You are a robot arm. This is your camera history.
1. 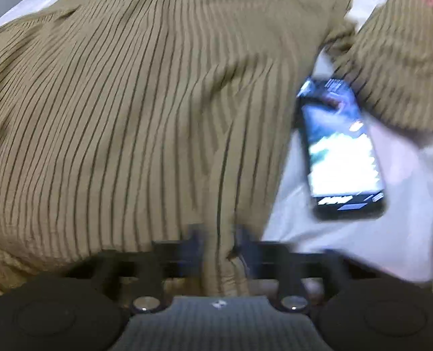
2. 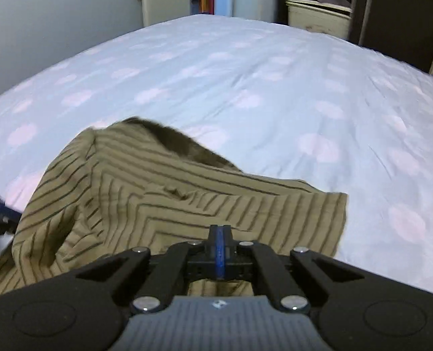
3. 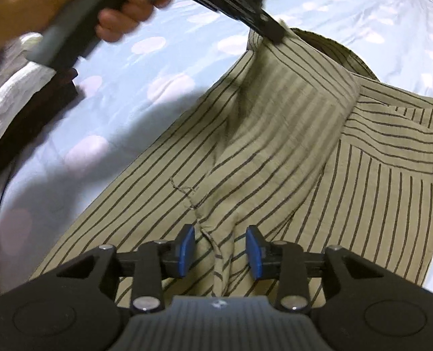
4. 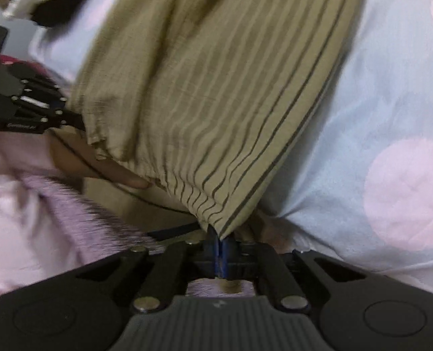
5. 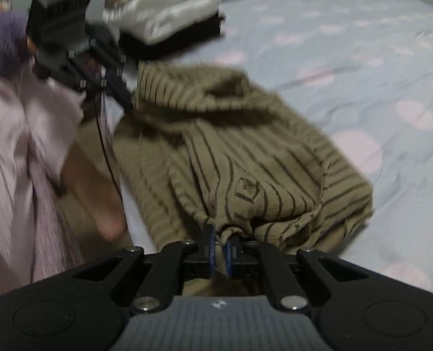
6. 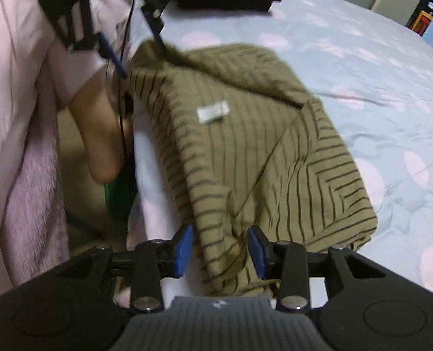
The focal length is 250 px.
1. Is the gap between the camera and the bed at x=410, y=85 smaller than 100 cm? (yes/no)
yes
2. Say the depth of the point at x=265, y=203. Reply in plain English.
About 22.6 cm from the camera.
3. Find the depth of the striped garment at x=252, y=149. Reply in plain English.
Around 25.4 cm.
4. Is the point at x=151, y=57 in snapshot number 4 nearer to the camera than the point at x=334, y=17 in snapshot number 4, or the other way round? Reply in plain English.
The point at x=334, y=17 in snapshot number 4 is the nearer one.
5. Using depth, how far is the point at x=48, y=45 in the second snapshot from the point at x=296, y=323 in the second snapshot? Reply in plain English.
They're about 180.4 cm apart.
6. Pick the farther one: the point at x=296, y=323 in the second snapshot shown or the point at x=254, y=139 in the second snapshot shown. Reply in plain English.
The point at x=254, y=139 in the second snapshot shown.
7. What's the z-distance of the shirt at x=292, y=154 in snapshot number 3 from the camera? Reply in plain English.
Looks like 20.8 cm.
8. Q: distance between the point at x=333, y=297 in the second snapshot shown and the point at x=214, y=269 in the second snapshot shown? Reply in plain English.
Just about 4.9 cm.
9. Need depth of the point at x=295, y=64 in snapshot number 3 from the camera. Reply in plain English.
Depth: 23.4 cm.
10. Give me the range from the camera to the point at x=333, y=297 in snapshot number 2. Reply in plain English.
5.5 cm from the camera.
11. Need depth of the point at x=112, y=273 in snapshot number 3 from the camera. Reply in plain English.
The point at x=112, y=273 in snapshot number 3 sits about 7.8 cm away.
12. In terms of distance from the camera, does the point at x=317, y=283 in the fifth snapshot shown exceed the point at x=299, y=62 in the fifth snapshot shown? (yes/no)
no
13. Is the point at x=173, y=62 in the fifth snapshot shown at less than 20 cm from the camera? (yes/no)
no
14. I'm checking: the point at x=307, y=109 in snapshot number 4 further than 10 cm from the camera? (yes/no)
yes
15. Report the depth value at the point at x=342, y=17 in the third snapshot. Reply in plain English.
Maybe 43.7 cm.
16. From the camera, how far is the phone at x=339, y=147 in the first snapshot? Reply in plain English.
20.5 cm or so.
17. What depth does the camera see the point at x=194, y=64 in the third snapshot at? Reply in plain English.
It's 36.7 cm away.
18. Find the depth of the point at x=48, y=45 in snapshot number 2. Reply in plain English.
Its depth is about 118.7 cm.
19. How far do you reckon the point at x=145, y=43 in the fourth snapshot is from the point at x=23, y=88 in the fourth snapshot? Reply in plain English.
It's about 14.0 cm.
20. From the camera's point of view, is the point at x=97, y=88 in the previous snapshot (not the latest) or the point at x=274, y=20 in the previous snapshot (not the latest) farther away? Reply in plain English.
The point at x=274, y=20 in the previous snapshot (not the latest) lies farther out.
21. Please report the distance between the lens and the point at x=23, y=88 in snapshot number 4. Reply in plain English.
I'd say 19.4 cm.
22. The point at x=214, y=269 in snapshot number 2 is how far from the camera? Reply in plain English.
It's about 9.2 cm away.
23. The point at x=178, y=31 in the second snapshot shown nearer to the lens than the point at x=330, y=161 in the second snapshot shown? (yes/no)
no
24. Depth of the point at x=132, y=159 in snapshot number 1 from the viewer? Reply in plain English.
Close to 21.0 cm.
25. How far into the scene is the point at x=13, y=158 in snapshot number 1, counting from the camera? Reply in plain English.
Its depth is about 21.3 cm.
